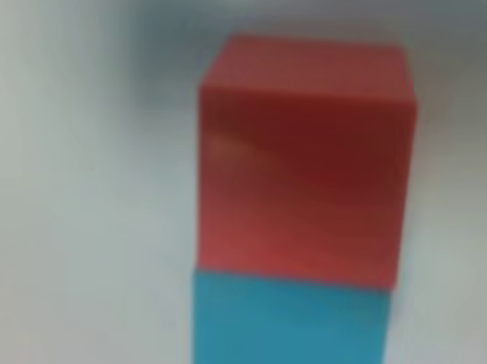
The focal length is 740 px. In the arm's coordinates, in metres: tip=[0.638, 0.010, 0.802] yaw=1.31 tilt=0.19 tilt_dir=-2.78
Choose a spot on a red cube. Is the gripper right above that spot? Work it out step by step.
Red cube: at (307, 147)
Spot straight below the gripper: (292, 192)
Error right in the picture ≈ 0.003 m
Error up in the picture ≈ 0.010 m
Picture right, in the arm's axes = (cos(yaw), sin(yaw)) = (cos(1.31), sin(1.31)) = (0.258, 0.966)
Picture up, in the arm's axes = (-sin(yaw), cos(yaw)) = (-0.966, 0.258)
Move = error right × picture right + error up × picture up = 0.003 × (0.258, 0.966) + 0.010 × (-0.966, 0.258) = (-0.009, 0.005) m
Goal = tip + move = (0.638, 0.010) + (-0.009, 0.005) = (0.629, 0.015) m
Distance to move = √((-0.009)² + 0.005²) = 0.010 m
Lined up (within 0.02 m)? 0.010 < 0.02, so yes
